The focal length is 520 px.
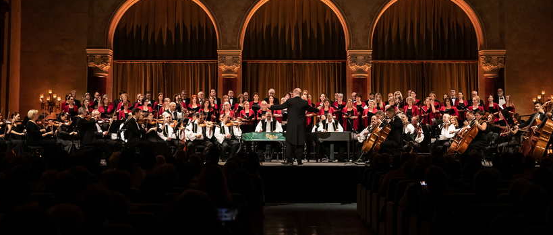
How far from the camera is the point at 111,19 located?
14.0 m

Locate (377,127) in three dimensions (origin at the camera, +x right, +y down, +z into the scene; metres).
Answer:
(1.87, 0.19, 9.56)

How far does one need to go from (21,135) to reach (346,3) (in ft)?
28.5

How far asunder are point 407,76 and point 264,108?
6.14 metres

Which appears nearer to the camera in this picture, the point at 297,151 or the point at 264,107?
the point at 297,151

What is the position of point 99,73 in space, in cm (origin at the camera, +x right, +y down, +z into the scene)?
(-483, -120, 1418)

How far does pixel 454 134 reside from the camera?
11.0 m

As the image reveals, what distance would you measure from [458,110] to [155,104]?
761cm

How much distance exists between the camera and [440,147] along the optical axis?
10865mm

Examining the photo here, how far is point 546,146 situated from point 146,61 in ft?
36.2

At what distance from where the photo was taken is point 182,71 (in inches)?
621

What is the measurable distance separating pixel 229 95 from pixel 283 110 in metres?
1.73

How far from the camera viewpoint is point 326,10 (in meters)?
15.6

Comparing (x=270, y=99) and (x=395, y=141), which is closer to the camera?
(x=395, y=141)

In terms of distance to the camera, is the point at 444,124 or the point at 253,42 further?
the point at 253,42

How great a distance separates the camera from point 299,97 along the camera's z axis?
9.41 metres

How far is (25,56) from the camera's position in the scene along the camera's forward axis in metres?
14.0

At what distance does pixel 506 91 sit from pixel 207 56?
865 cm

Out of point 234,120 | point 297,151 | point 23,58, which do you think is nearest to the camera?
point 297,151

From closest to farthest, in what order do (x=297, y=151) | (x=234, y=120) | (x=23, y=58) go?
(x=297, y=151), (x=234, y=120), (x=23, y=58)

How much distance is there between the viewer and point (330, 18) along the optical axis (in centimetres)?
1560

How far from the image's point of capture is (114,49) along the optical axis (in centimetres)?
1561

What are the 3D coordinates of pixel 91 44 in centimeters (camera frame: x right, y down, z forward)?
(-501, -197, 1408)
